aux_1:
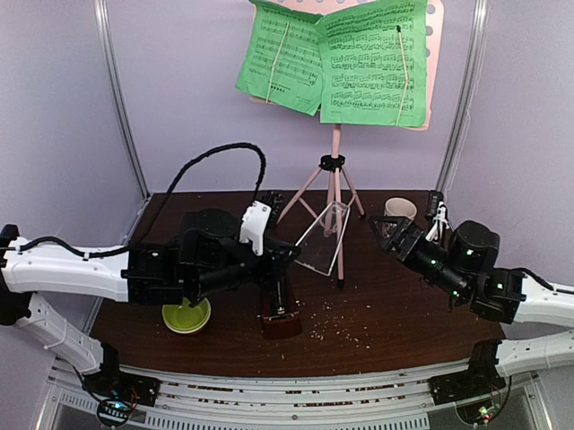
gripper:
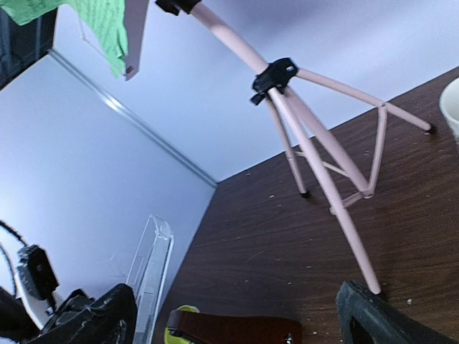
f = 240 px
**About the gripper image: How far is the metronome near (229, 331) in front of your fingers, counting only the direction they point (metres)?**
0.097 m from the fingertips.

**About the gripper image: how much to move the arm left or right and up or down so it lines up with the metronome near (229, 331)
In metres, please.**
Go 0.005 m to the left and 0.203 m down.

